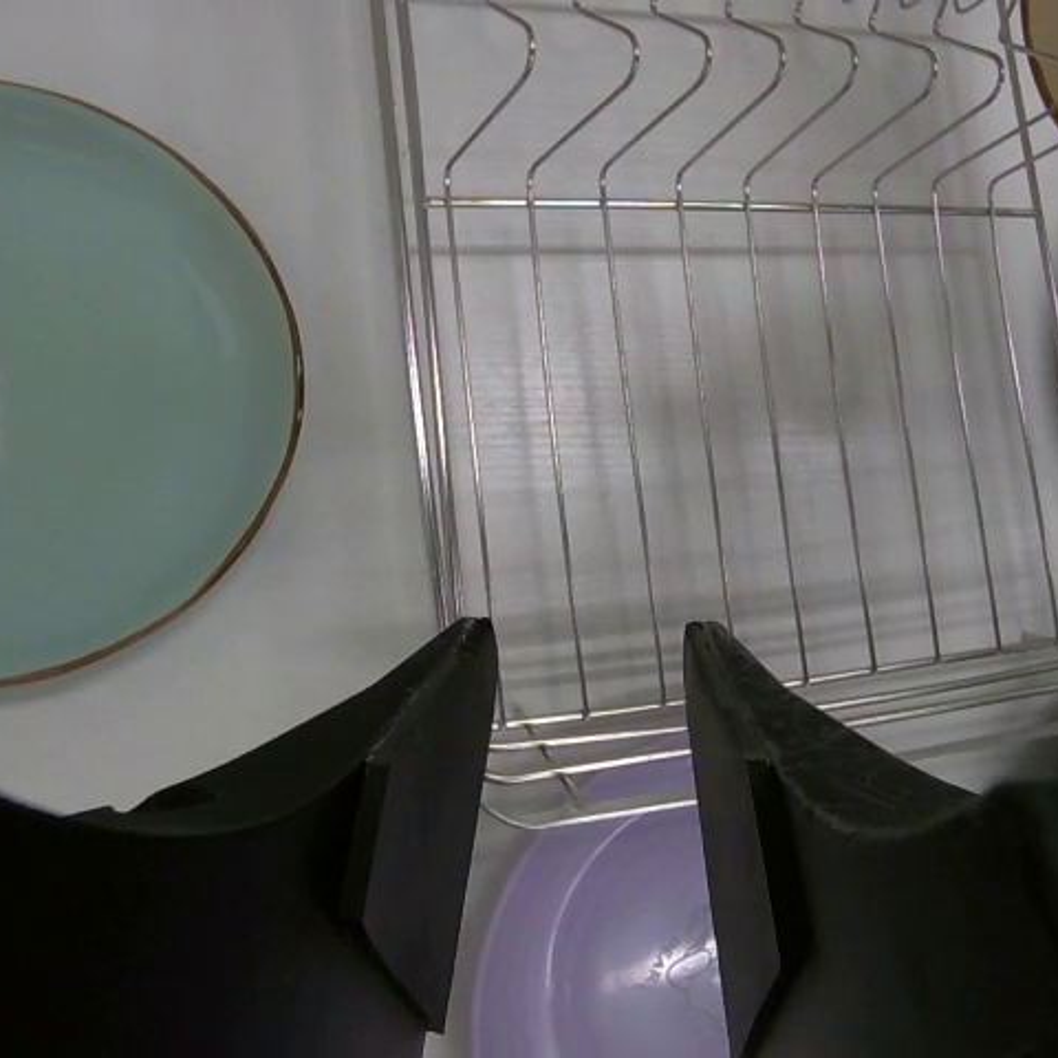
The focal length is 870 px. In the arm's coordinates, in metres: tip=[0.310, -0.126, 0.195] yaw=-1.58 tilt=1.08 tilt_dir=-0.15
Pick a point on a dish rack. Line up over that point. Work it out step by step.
Dish rack: pixel (752, 265)
Going straight down, the gripper lands at: (478, 664)
Offset right in the picture ≈ 0.111 m
Offset up in the picture ≈ 0.168 m
Picture right, in the arm's axes = (cos(yaw), sin(yaw)) = (cos(-1.58), sin(-1.58)) = (-0.009, -1.000)
Picture up, in the arm's axes = (-sin(yaw), cos(yaw)) = (1.000, -0.009)
Move = offset right · picture right + offset up · picture up = 0.111 · (-0.009, -1.000) + 0.168 · (1.000, -0.009) = (0.167, -0.113) m
Target = tip + move = (0.310, -0.126) + (0.167, -0.113) = (0.477, -0.239) m
Length of the move = √(0.167² + (-0.113)²) = 0.202 m
Lined up before the move (within 0.02 m)? 0.202 ≥ 0.02, so no
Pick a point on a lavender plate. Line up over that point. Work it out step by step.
Lavender plate: pixel (600, 968)
Going straight down, the gripper lands at: (478, 664)
Offset right in the picture ≈ 0.047 m
Offset up in the picture ≈ -0.112 m
Picture right, in the arm's axes = (cos(yaw), sin(yaw)) = (cos(-1.58), sin(-1.58)) = (-0.009, -1.000)
Picture up, in the arm's axes = (-sin(yaw), cos(yaw)) = (1.000, -0.009)
Move = offset right · picture right + offset up · picture up = 0.047 · (-0.009, -1.000) + (-0.112) · (1.000, -0.009) = (-0.112, -0.046) m
Target = tip + move = (0.310, -0.126) + (-0.112, -0.046) = (0.198, -0.172) m
Length of the move = √((-0.112)² + (-0.046)²) = 0.121 m
Lined up before the move (within 0.02 m)? 0.121 ≥ 0.02, so no
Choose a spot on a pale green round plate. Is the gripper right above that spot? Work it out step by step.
Pale green round plate: pixel (106, 380)
Going straight down, the gripper lands at: (478, 664)
Offset right in the picture ≈ -0.131 m
Offset up in the picture ≈ 0.096 m
Picture right, in the arm's axes = (cos(yaw), sin(yaw)) = (cos(-1.58), sin(-1.58)) = (-0.009, -1.000)
Picture up, in the arm's axes = (-sin(yaw), cos(yaw)) = (1.000, -0.009)
Move = offset right · picture right + offset up · picture up = -0.131 · (-0.009, -1.000) + 0.096 · (1.000, -0.009) = (0.097, 0.130) m
Target = tip + move = (0.310, -0.126) + (0.097, 0.130) = (0.407, 0.004) m
Length of the move = √(0.097² + 0.130²) = 0.162 m
Lined up (within 0.02 m)? 0.162 ≥ 0.02, so no
